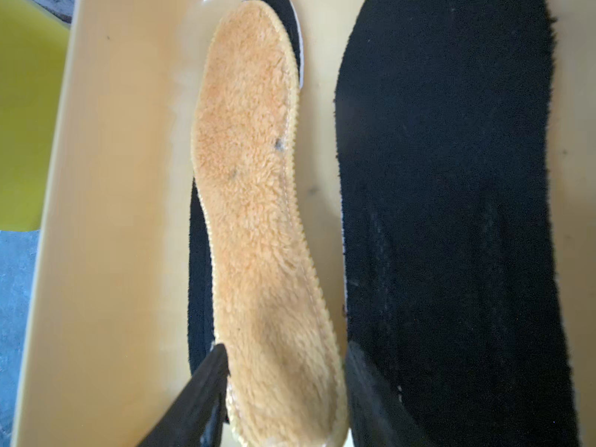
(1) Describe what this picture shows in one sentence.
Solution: Two dark gripper fingers are at one end of a fuzzy orange-yellow insole, which lies over a black one beside another black insole in a pale yellow container.
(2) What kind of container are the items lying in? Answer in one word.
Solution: Tray
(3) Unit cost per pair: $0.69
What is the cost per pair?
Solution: The cost per pair is $0.69.
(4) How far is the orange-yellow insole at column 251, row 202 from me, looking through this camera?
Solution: 0.122 m
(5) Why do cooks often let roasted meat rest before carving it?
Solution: Resting helps the meat keep more of its juices when it is cut.
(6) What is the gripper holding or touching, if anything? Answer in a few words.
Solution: A fuzzy orange-yellow insole
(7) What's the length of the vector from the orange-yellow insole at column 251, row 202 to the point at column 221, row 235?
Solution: 0.024 m
